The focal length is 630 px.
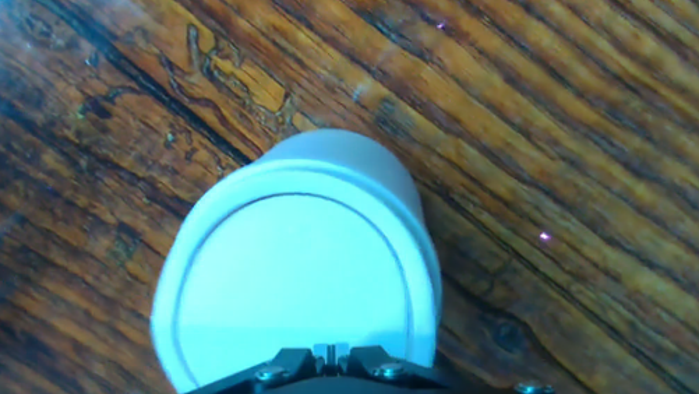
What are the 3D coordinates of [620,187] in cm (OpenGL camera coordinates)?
(18.2, 0.6, -42.7)

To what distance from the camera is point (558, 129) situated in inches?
16.52

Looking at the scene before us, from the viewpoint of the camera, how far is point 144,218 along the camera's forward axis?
1.512 feet

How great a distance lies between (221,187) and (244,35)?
16.0cm

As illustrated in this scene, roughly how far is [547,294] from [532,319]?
2.2 cm

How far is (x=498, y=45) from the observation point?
40.9cm

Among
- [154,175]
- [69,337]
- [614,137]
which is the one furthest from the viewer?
[69,337]

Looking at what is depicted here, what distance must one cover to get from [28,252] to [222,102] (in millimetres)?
191

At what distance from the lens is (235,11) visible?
417mm

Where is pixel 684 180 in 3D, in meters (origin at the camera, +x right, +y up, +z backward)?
(0.222, 0.011, -0.422)

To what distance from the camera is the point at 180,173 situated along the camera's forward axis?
0.450 meters

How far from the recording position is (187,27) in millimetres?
422

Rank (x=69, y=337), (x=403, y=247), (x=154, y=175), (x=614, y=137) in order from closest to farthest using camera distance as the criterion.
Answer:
(x=403, y=247)
(x=614, y=137)
(x=154, y=175)
(x=69, y=337)

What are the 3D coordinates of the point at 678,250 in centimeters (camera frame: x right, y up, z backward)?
(22.4, -3.6, -43.5)

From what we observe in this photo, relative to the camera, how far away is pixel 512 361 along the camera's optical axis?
46.6cm

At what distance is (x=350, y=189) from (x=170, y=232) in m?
0.214

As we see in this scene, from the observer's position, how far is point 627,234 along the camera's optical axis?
1.426 feet

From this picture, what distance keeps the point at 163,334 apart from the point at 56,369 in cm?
25.4

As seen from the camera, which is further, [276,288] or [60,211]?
[60,211]

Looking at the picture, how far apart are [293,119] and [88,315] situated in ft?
0.728

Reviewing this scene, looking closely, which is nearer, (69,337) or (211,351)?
(211,351)

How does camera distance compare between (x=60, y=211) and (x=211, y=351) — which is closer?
(x=211, y=351)

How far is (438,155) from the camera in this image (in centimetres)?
43.1
